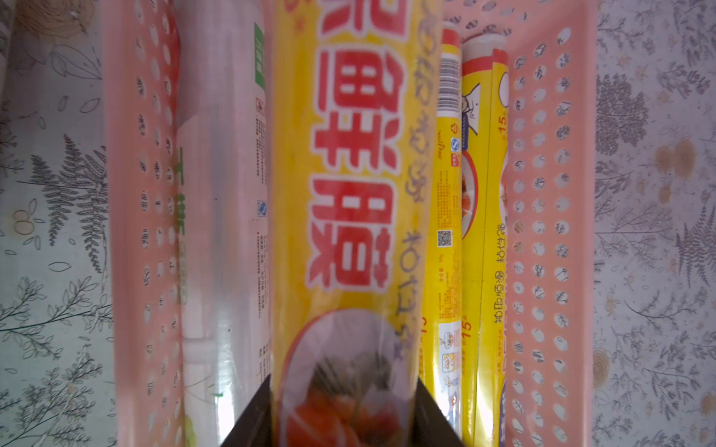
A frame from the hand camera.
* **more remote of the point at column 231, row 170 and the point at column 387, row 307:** The point at column 231, row 170
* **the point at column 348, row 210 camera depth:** 5.4 cm
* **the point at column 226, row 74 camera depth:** 13.8 cm
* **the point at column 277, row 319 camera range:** 5.9 cm
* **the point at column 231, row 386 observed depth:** 14.1 cm
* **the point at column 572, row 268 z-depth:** 18.5 cm
